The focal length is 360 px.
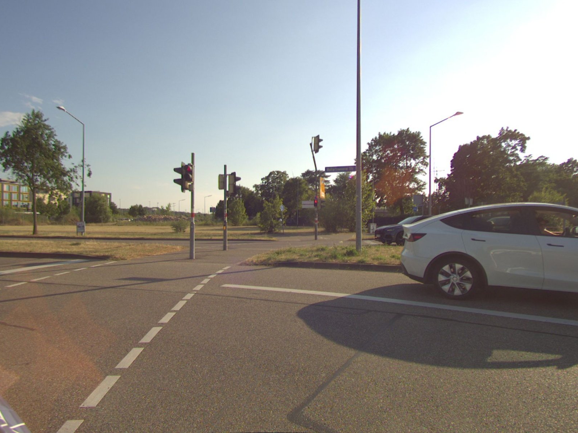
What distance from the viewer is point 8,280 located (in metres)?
8.00

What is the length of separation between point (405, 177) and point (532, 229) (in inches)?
2821

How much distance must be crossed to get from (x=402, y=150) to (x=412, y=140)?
3656 mm

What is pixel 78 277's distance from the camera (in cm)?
843

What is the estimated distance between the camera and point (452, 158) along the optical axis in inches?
2611

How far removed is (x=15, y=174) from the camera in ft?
101

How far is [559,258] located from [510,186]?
5636 centimetres

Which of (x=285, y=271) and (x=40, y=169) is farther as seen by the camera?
(x=40, y=169)

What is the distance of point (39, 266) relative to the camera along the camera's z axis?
33.5ft

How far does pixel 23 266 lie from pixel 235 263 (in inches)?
244

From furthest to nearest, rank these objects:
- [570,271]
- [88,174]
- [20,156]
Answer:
[88,174] > [20,156] > [570,271]

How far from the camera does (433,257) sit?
650 centimetres

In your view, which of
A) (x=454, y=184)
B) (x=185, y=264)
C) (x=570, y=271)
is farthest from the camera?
(x=454, y=184)

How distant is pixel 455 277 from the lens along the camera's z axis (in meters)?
6.12

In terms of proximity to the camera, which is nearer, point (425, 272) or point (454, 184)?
point (425, 272)

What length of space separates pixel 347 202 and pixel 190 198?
28.5m

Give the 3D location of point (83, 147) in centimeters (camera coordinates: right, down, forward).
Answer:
(-1769, -584, 3035)

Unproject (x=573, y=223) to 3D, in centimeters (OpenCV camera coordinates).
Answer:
(431, 10, 566)

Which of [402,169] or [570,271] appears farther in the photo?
[402,169]

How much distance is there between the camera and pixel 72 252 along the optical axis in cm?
1272

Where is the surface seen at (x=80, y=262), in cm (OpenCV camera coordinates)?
(-660, 141, 1115)

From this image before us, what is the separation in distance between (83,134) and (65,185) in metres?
4.57

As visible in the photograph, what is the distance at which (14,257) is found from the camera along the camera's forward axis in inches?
490
